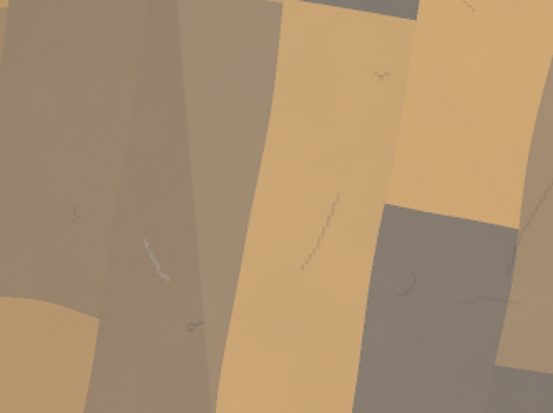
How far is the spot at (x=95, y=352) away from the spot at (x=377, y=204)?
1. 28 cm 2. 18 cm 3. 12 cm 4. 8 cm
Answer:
4
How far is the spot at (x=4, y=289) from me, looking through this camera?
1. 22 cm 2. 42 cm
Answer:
1
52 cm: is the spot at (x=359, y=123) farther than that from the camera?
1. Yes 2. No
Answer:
2
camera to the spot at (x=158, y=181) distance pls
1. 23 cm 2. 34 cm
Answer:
1
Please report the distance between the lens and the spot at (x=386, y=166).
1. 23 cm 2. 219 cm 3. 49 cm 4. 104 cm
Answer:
1
